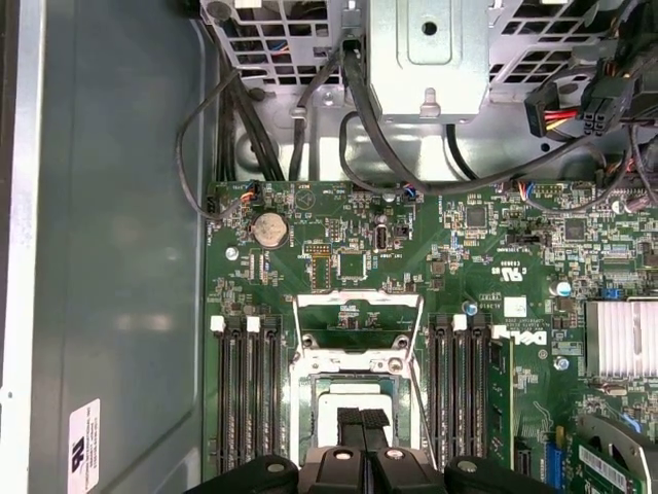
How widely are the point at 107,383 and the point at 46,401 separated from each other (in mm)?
31

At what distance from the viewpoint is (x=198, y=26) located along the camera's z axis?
9.27 inches

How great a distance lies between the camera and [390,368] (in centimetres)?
23.3

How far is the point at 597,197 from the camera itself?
0.788ft

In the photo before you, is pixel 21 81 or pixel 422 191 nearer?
pixel 21 81

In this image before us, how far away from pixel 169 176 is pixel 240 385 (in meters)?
0.126

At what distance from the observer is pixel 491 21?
7.38 inches

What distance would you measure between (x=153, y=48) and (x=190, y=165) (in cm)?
6.3

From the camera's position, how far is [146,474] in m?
0.177

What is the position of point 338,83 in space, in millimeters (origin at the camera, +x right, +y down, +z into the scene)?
(6, -106, 255)

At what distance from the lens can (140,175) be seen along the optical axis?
0.174m

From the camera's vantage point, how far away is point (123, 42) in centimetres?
15.9

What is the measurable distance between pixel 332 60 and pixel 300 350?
6.45 inches

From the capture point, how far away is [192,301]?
236 mm

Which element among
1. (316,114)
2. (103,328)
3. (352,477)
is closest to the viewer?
(352,477)

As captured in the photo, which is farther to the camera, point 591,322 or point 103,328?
point 591,322

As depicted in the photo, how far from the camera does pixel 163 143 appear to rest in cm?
19.6

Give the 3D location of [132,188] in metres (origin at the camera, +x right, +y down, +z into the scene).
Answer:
(-0.081, -0.026, 0.167)

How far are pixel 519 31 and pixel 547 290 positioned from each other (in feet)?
0.465

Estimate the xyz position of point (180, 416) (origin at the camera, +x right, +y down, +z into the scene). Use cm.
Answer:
(-7.9, 8.7, 21.6)

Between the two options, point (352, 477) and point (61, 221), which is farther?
point (61, 221)

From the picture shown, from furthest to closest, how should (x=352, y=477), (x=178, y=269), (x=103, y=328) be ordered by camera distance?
(x=178, y=269)
(x=103, y=328)
(x=352, y=477)

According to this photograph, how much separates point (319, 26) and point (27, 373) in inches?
7.17
